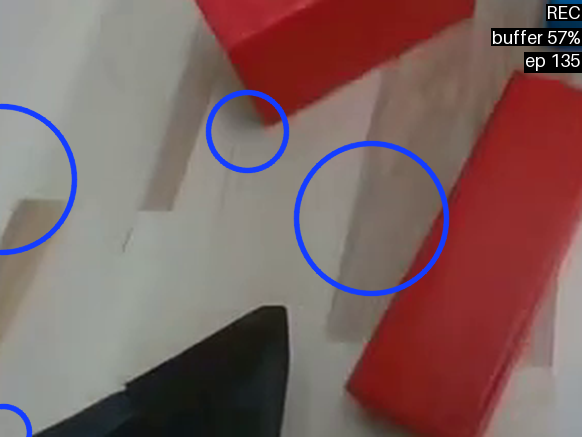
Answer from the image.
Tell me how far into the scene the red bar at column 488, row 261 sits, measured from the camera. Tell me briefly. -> Somewhere near 12.0 centimeters.
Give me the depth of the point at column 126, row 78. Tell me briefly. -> That's 18.8 centimeters.
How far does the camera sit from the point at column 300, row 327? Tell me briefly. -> Roughly 14.1 centimeters from the viewpoint.
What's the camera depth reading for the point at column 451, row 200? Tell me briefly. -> The camera is 12.8 centimeters from the point at column 451, row 200.
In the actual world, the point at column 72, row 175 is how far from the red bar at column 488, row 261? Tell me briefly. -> Somewhere around 10.9 centimeters.
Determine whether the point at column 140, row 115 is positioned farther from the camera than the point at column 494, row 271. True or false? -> True
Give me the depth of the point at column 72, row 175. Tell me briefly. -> Close to 17.8 centimeters.
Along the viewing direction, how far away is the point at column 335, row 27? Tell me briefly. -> Roughly 14.8 centimeters.
